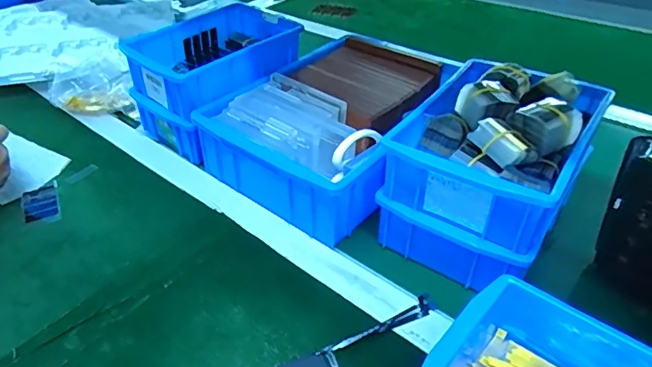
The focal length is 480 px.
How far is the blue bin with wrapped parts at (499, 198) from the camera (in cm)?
42.8
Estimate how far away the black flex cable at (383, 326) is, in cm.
38.6
